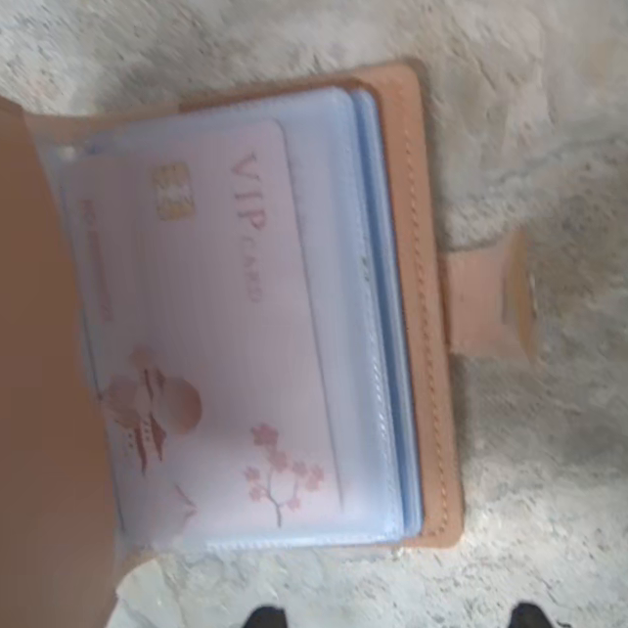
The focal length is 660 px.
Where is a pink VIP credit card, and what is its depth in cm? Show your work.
Position in the image: (212, 330)
Edges: (92, 356), (312, 320)
Size in pixels = √((312 − 92)² + (356 − 320)²) = 223 px
Real size ≈ 5.4 cm
Depth = focal length × real size / size in pixels = 660 × 5.4 / 223 = 16.0 cm
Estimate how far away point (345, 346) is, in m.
0.152
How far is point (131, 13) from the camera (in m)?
0.164
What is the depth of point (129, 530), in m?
0.161
